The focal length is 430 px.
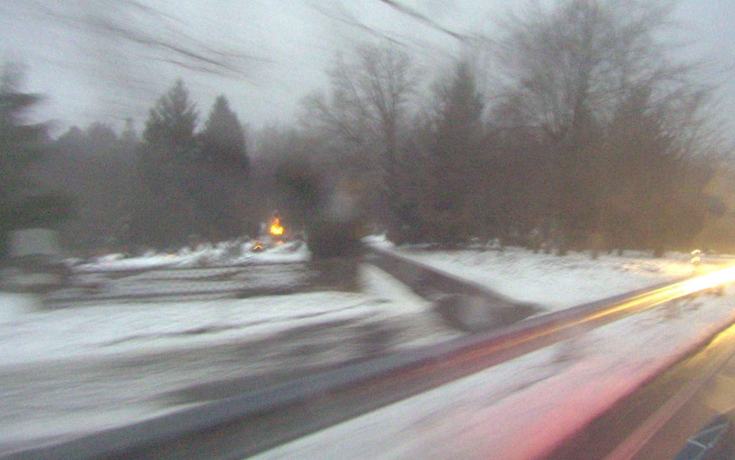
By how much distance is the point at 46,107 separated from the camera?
183 inches

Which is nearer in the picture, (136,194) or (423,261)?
(423,261)

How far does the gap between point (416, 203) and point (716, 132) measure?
18635 mm

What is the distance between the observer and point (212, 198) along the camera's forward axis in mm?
74388

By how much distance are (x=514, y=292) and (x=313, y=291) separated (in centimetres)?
633

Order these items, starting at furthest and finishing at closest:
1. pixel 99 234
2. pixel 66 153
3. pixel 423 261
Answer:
1. pixel 99 234
2. pixel 423 261
3. pixel 66 153

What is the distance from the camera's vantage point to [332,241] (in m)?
12.5

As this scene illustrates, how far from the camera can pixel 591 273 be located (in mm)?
15861

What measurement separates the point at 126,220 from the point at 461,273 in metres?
53.1

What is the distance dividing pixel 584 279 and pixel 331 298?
375 inches

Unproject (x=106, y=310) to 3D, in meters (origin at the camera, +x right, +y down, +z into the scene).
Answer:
(-6.54, 1.93, 10.54)

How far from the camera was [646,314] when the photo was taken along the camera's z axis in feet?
27.7

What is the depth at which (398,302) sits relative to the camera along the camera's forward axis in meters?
11.7

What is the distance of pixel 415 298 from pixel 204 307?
5.65 metres

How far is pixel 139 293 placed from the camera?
10.9 metres

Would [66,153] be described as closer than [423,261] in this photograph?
Yes

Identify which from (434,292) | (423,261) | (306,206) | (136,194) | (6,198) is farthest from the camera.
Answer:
(306,206)

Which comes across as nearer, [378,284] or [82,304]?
[82,304]

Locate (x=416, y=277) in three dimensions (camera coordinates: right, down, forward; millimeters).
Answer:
(1868, 1736, 16179)

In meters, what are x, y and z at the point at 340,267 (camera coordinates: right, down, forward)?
(-0.79, 1.04, 12.37)

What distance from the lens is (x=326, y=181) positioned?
33686 millimetres

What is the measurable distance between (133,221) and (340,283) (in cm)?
5737

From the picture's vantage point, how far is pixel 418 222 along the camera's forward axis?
32.9m
